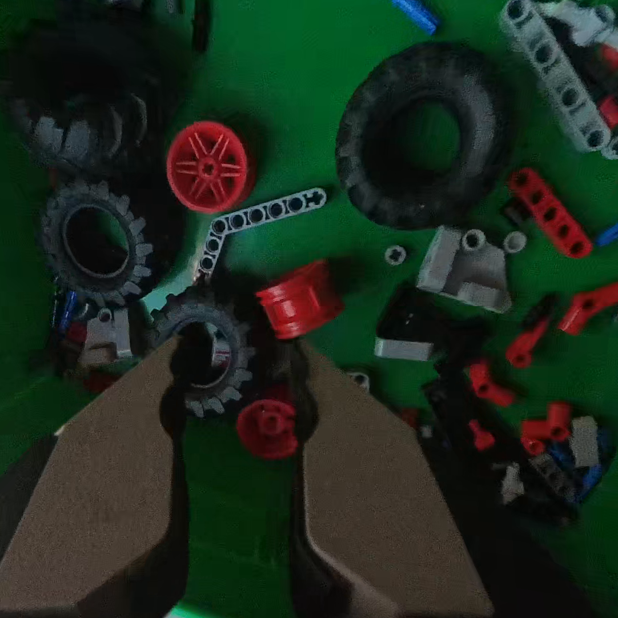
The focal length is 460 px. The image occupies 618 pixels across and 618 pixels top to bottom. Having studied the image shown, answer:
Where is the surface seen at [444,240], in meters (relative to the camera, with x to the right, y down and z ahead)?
(0.046, -0.021, 0.180)

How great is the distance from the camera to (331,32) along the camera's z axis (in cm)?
18.1

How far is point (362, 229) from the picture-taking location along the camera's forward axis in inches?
7.65

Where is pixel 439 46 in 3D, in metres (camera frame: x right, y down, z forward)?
(0.036, -0.074, 0.159)

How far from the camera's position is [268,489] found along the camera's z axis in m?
0.19

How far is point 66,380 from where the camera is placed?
0.705 ft

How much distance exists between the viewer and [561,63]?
0.568 feet

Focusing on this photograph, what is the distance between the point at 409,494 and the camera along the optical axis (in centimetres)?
8.0

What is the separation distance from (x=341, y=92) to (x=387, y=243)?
0.184ft

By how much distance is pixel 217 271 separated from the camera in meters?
0.20

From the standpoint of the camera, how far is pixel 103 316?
7.99 inches

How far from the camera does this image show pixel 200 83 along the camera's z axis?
0.615 ft

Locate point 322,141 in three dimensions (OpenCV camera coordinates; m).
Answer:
(0.002, -0.059, 0.188)
